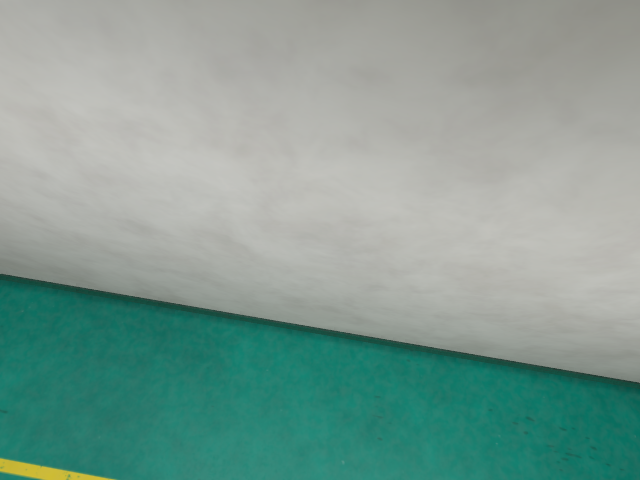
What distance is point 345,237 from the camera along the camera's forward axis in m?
1.327

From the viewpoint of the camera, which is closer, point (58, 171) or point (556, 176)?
point (556, 176)

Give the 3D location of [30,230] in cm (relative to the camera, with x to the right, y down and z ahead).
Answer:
(-121.9, -4.0, 176.2)

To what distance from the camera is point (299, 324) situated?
8.279ft

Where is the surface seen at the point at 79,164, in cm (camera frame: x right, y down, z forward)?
(-67.8, -21.3, 117.9)

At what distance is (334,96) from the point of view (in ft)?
2.574

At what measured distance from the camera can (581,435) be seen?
2.433m

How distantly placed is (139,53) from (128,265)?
1432 mm

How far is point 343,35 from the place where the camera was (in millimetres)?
663

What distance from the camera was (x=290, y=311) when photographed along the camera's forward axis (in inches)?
89.69

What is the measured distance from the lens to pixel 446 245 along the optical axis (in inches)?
49.74

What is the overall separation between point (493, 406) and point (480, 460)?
30.9cm

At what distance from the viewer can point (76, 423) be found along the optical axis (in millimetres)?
2366

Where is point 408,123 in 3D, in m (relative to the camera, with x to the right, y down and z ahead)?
(0.173, -0.228, 0.818)

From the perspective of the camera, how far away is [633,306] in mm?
1452

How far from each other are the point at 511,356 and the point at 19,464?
278.2 cm

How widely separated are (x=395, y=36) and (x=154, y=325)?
7.959ft

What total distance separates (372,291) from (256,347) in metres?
1.115

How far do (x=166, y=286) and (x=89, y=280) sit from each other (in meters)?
0.519

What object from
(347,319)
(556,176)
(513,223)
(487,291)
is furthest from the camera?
(347,319)

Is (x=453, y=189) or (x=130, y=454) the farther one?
(x=130, y=454)

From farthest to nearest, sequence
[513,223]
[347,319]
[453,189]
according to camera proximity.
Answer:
[347,319] > [513,223] > [453,189]
